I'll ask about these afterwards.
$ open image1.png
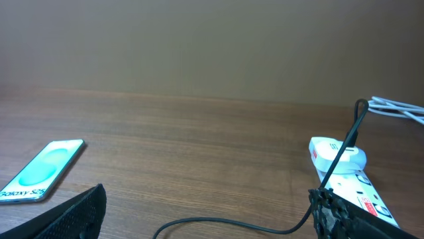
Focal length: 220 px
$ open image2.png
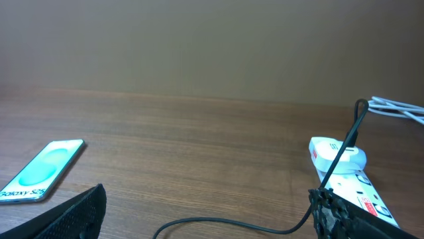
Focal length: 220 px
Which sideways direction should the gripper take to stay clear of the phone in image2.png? right
